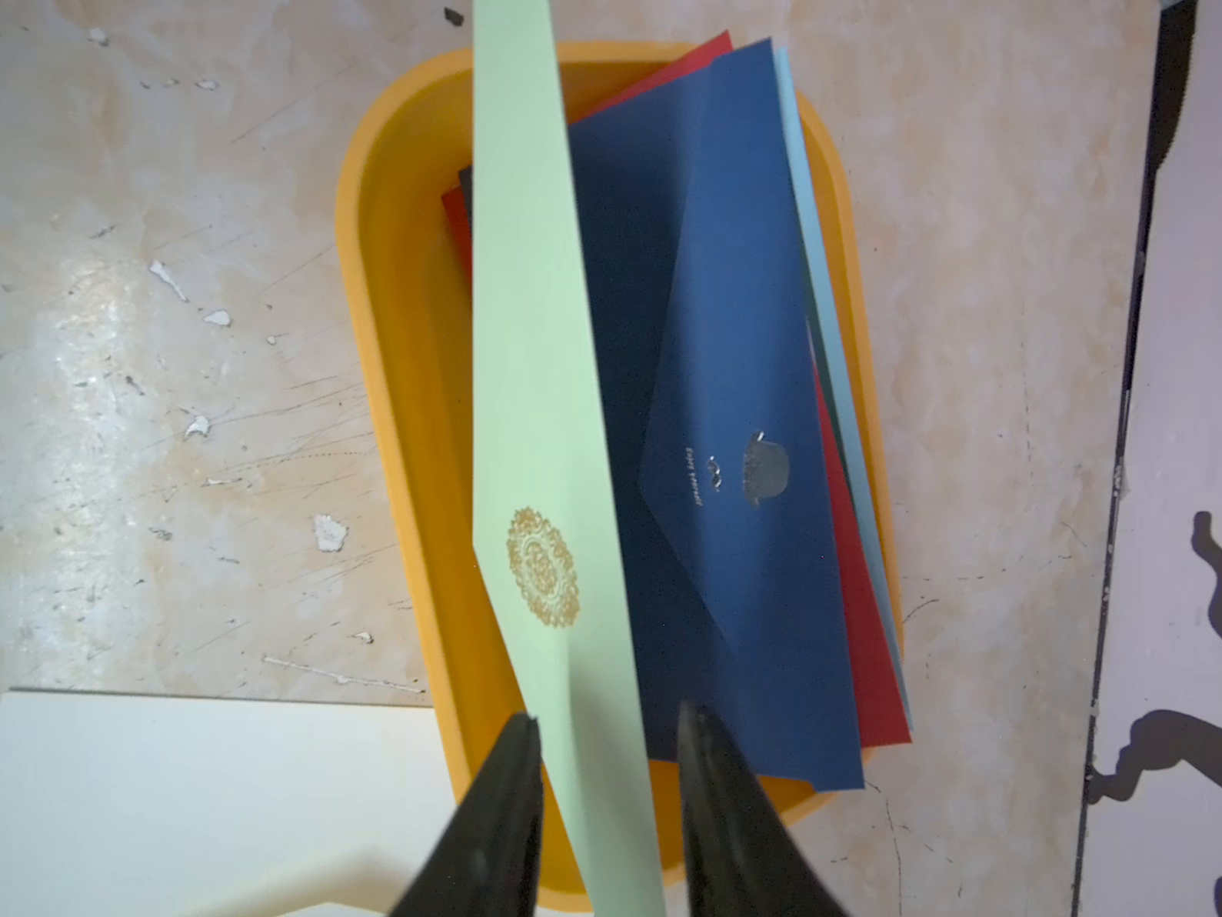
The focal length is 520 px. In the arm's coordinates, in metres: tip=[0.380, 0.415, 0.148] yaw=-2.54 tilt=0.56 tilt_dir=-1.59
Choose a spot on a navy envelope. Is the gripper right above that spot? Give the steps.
Navy envelope: at (640, 161)
Going straight down, the gripper lands at: (609, 732)
Offset right in the picture ≈ 0.029 m
Offset up in the picture ≈ 0.129 m
Picture right, in the arm's axes = (cos(yaw), sin(yaw)) = (cos(-2.54), sin(-2.54)) = (-0.824, -0.566)
Picture up, in the arm's axes = (-sin(yaw), cos(yaw)) = (0.566, -0.824)
Move = offset right × picture right + offset up × picture up = 0.029 × (-0.824, -0.566) + 0.129 × (0.566, -0.824) = (0.049, -0.123) m
Target = tip + move = (0.380, 0.415) + (0.049, -0.123) = (0.429, 0.292) m
Distance to move = √(0.049² + (-0.123)²) = 0.132 m
Lined up (within 0.02 m)? 0.132 ≥ 0.02, so no
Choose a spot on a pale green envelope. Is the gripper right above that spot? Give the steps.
Pale green envelope: at (547, 549)
Going straight down, the gripper lands at: (609, 732)
Offset right in the picture ≈ -0.008 m
Offset up in the picture ≈ 0.030 m
Picture right, in the arm's axes = (cos(yaw), sin(yaw)) = (cos(-2.54), sin(-2.54)) = (-0.824, -0.566)
Picture up, in the arm's axes = (-sin(yaw), cos(yaw)) = (0.566, -0.824)
Move = offset right × picture right + offset up × picture up = -0.008 × (-0.824, -0.566) + 0.030 × (0.566, -0.824) = (0.024, -0.020) m
Target = tip + move = (0.380, 0.415) + (0.024, -0.020) = (0.404, 0.395) m
Distance to move = √(0.024² + (-0.020)²) = 0.031 m
Lined up (within 0.02 m)? 0.031 ≥ 0.02, so no
